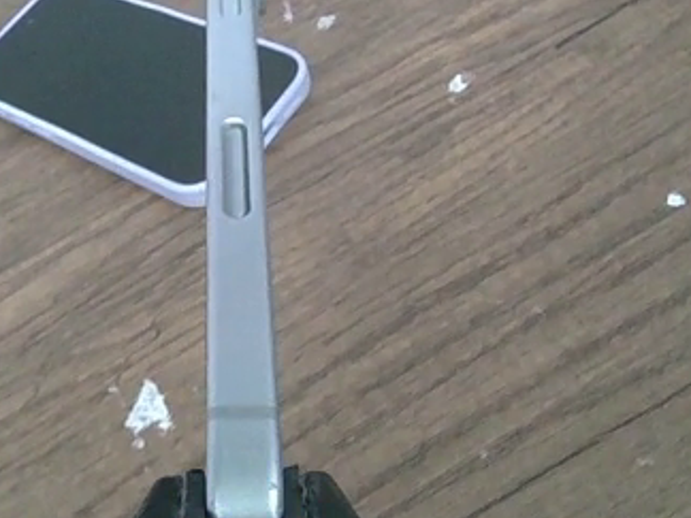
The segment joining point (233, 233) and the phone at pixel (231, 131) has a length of 0.6 inches.
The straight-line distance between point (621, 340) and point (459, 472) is 2.4 inches.
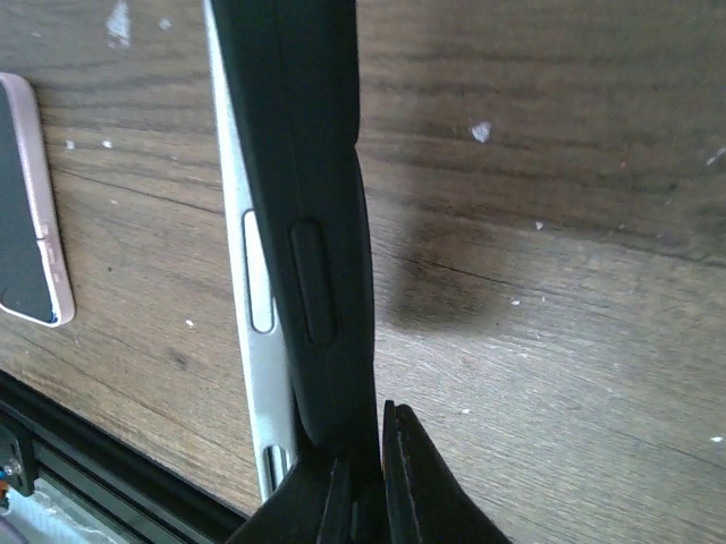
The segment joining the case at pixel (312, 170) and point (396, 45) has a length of 4.7 inches.
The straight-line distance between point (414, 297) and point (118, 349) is 8.1 inches.
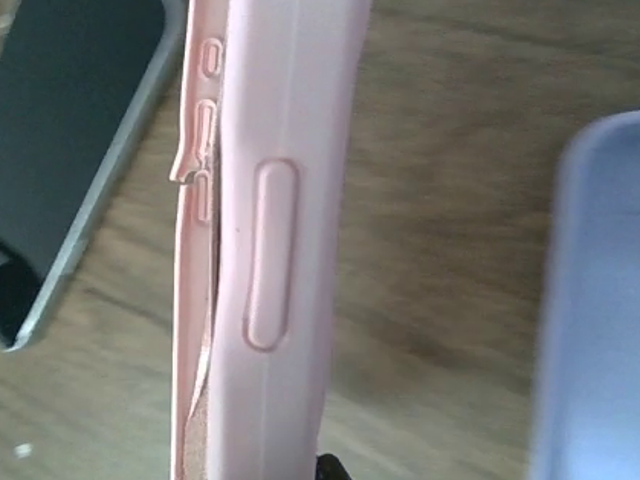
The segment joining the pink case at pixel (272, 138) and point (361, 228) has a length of 4.8 inches.
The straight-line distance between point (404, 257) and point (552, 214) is 1.5 inches.
